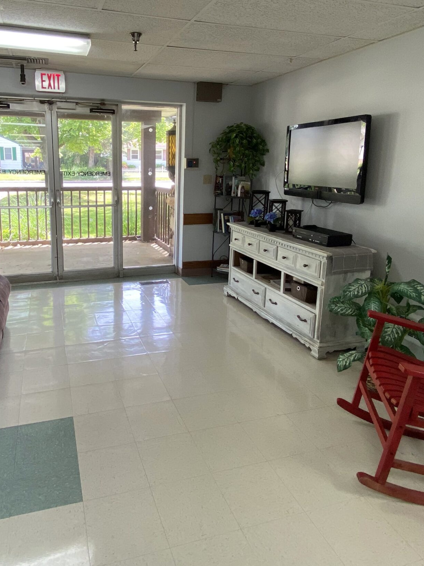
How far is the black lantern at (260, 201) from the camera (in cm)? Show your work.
Endpoints: (256, 189), (256, 216)
True span ≈ 30.5 cm
Span in pixels = 216 - 189 = 27 px
Focal length ≈ 440 px
Distance = focal length * true span / span in pixels = 440 * 30.5 / 27 = 497.0 cm
